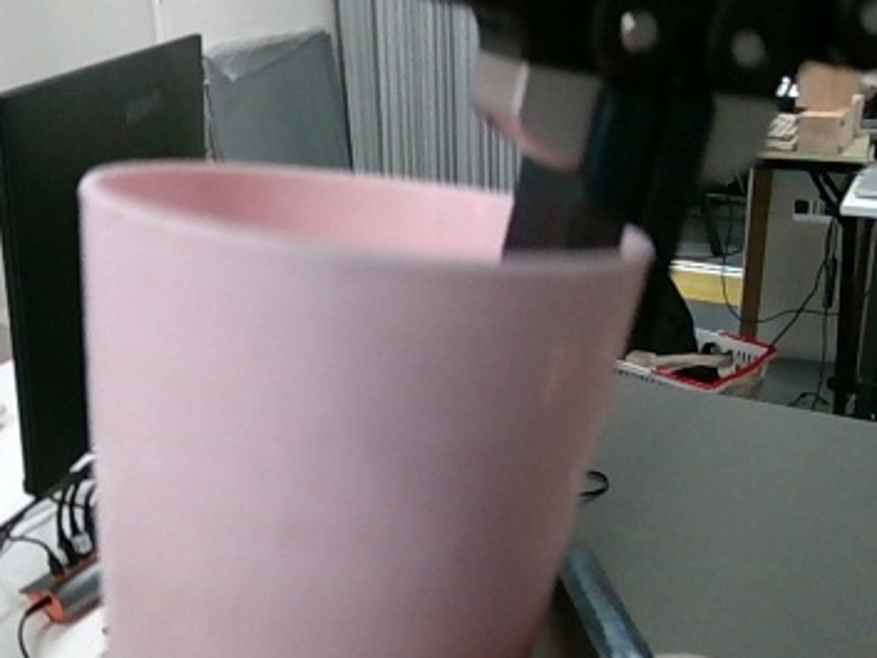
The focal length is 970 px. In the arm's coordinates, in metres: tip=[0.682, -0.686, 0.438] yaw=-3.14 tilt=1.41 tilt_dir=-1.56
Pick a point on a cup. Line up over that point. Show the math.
Cup: at (334, 458)
Where the gripper would land: below the image
Gap right in the image ≈ 0.015 m
Gap up in the image ≈ -0.046 m, ignoring height (the point only appears above the landing spot because of the viewpoint)
Image right, in the arm's axes = (cos(yaw), sin(yaw)) = (cos(-3.14), sin(-3.14)) = (-1.000, -0.002)
Image up, in the arm's axes = (-sin(yaw), cos(yaw)) = (0.002, -1.000)
Move = gap right × image right + gap up × image up = 0.015 × (-1.000, -0.002) + (-0.046) × (0.002, -1.000) = (-0.015, 0.046) m
Goal = tip + move = (0.682, -0.686) + (-0.015, 0.046) = (0.667, -0.640) m
Distance to move = √((-0.015)² + 0.046²) = 0.048 m
Already lined up (within 0.02 m)? 0.048 ≥ 0.02, so no
